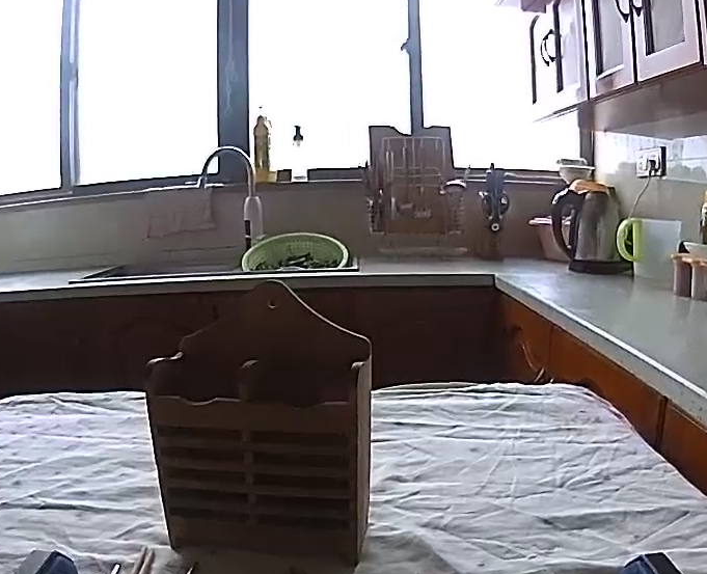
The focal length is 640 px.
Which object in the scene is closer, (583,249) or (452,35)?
(583,249)

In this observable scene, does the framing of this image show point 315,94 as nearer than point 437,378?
No

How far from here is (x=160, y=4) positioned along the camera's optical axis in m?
2.23

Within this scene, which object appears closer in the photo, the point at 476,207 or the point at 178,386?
the point at 178,386

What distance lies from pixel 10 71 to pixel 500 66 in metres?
1.92

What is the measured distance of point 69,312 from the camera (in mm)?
1590

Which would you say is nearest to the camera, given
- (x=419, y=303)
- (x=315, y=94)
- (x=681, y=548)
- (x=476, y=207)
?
(x=681, y=548)

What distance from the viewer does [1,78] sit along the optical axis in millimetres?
2237

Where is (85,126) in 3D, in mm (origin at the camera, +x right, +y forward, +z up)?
(-1030, 2287, 649)

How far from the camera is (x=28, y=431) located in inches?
25.65

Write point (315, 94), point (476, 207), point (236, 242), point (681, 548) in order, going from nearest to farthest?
point (681, 548)
point (476, 207)
point (236, 242)
point (315, 94)

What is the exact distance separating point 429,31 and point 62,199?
4.820ft

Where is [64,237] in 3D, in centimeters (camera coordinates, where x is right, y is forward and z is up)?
(-103.3, 213.9, 20.1)

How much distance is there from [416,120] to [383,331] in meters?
0.99

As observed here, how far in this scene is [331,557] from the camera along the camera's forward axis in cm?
41.0

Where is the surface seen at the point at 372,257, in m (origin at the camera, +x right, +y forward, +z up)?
(0.058, 2.004, 0.091)

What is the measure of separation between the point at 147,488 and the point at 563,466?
37.4 centimetres

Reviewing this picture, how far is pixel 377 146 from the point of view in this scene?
200.5 cm

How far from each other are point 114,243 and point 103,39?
33.28 inches

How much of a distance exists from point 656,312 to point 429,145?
42.21 inches

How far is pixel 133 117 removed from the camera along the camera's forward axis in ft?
7.50

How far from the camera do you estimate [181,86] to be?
7.458 feet

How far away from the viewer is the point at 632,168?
6.300 feet
